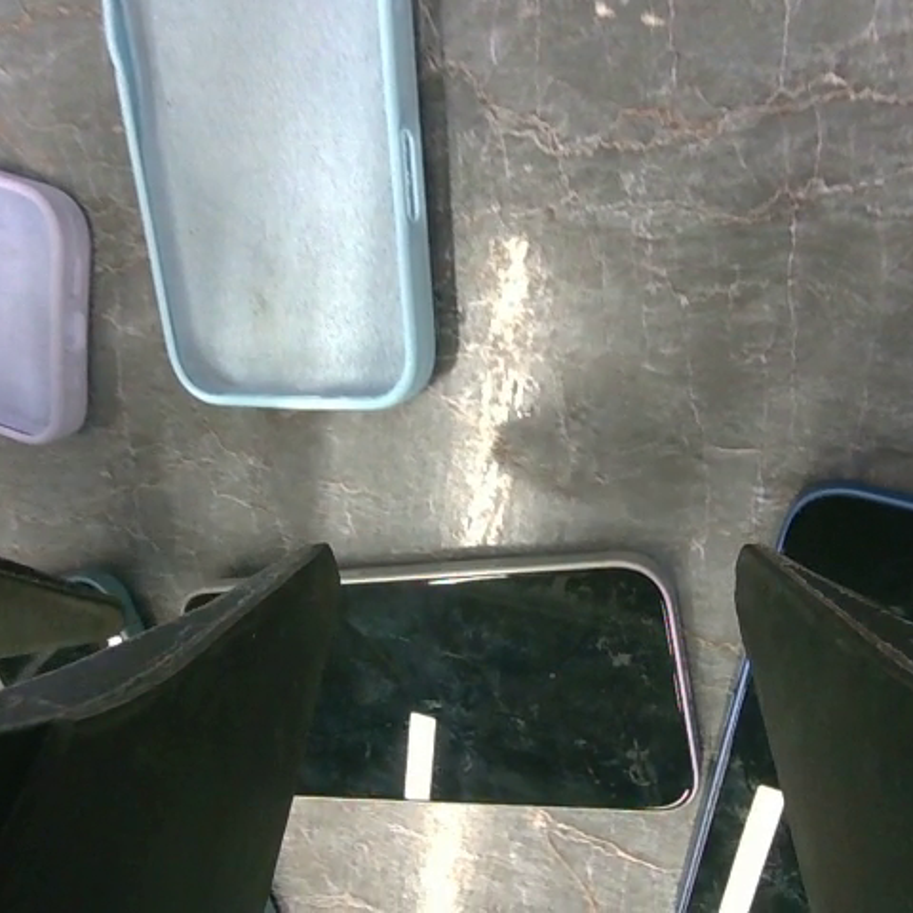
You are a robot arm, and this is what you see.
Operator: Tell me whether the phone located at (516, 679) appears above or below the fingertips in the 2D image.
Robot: Below
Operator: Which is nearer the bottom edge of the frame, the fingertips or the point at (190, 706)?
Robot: The point at (190, 706)
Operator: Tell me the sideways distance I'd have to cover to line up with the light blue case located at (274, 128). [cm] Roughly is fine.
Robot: Left 6 centimetres
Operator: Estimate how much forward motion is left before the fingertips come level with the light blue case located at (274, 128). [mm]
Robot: Roughly 96 millimetres
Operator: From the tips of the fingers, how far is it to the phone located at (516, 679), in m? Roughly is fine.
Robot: Roughly 0.06 metres
